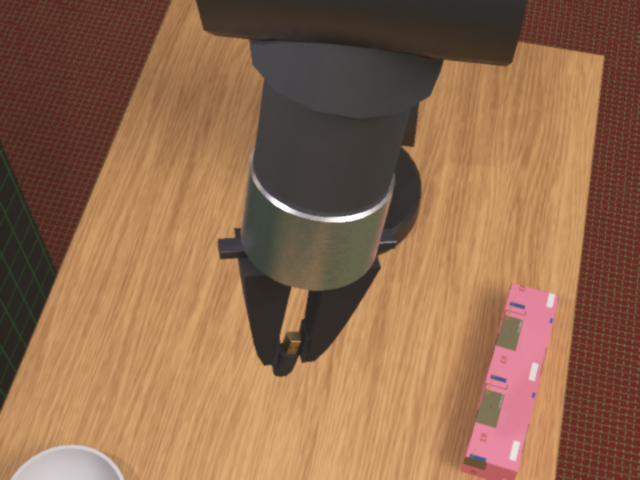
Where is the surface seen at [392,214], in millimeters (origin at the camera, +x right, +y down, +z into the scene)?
(71, -25, 1035)

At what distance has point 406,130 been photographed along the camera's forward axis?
0.884 m

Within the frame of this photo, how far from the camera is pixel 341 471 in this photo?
0.934 meters

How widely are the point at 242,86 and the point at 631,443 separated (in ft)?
3.721

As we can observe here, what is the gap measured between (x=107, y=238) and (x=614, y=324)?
1271mm

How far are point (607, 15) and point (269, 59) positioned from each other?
7.238ft

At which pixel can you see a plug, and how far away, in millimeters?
(287,354), 607 millimeters

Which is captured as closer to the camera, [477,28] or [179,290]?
[477,28]

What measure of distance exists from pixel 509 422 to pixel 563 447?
1.063 m

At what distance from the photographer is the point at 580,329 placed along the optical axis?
6.704 ft

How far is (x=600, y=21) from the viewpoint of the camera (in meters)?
2.466

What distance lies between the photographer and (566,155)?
1.115m

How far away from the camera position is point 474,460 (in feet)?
2.958

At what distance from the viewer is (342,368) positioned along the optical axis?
0.986 m

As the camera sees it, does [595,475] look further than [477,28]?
Yes

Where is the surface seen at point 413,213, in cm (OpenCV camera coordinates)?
(9.2, -2.6, 103.9)

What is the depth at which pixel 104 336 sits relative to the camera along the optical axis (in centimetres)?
100.5

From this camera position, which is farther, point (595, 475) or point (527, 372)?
point (595, 475)
